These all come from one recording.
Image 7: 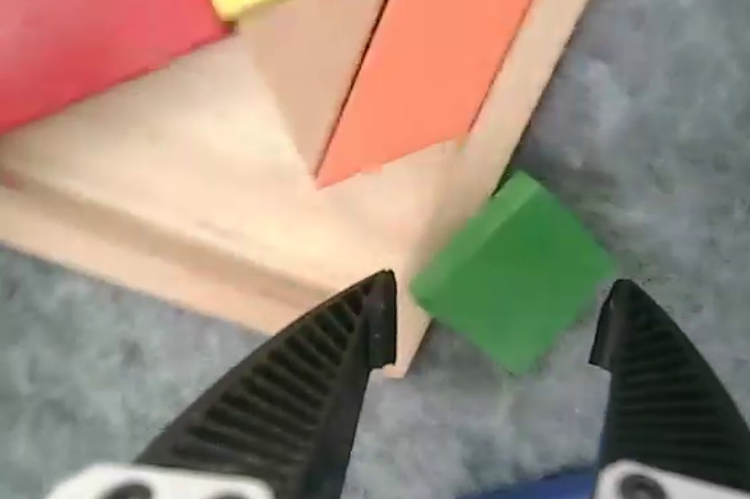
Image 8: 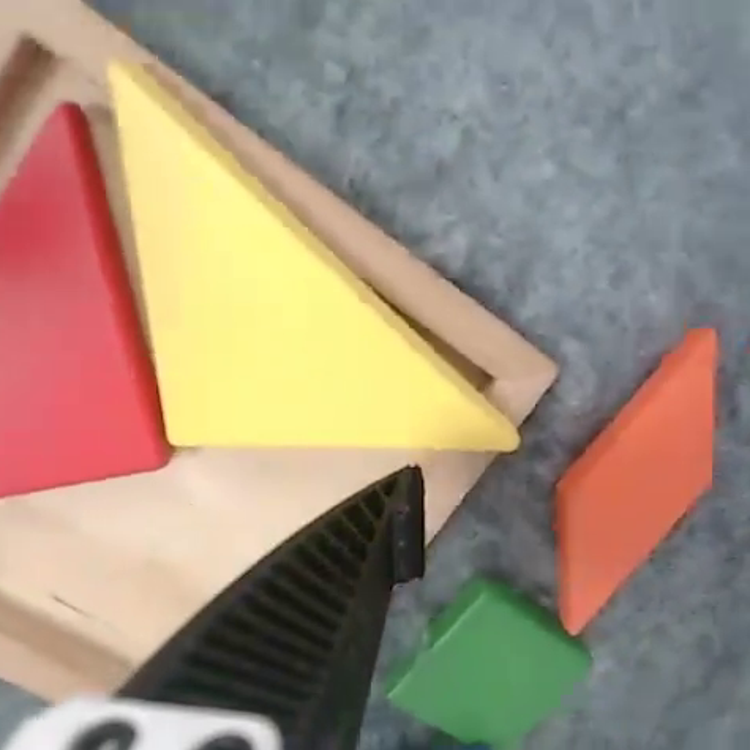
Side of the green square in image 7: right.
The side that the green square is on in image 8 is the right.
